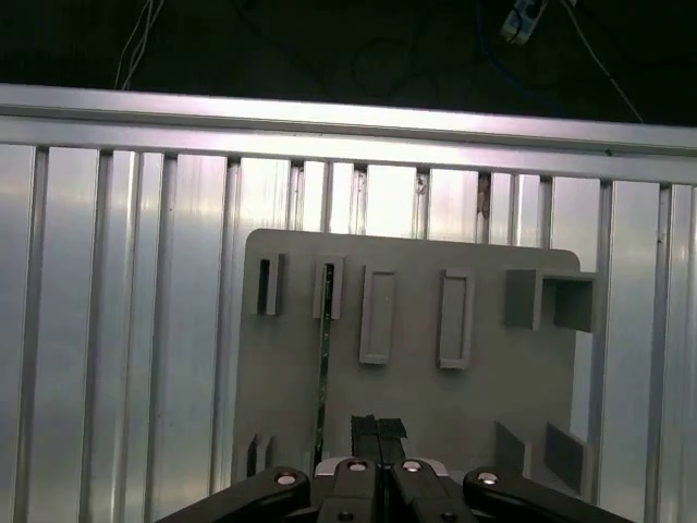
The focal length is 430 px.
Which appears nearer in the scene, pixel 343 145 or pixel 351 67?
pixel 343 145

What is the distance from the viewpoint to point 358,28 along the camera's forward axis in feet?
3.586

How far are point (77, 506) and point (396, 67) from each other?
3.607ft

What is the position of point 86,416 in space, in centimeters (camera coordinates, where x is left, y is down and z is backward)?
(16.3, 9.3, -26.7)

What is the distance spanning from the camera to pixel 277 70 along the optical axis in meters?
1.087

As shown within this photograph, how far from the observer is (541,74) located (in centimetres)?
110.8

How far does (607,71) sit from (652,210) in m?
1.080

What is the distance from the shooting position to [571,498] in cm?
10.1

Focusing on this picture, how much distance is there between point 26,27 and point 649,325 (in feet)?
4.767

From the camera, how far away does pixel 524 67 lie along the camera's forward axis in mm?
1105

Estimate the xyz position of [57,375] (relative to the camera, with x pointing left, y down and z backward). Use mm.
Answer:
(180, 67, -265)

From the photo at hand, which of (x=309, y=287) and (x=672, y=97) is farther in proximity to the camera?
(x=672, y=97)

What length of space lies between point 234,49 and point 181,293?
39.91 inches

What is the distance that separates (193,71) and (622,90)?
1113mm

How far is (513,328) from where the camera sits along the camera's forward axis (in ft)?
0.873

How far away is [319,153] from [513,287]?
14.4 cm

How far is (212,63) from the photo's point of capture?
108.6 cm

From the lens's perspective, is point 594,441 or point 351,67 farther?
point 351,67

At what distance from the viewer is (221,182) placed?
270 mm

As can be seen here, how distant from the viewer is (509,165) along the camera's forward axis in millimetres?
274

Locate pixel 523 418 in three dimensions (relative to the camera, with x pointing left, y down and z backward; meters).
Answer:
(-0.109, 0.093, -0.264)
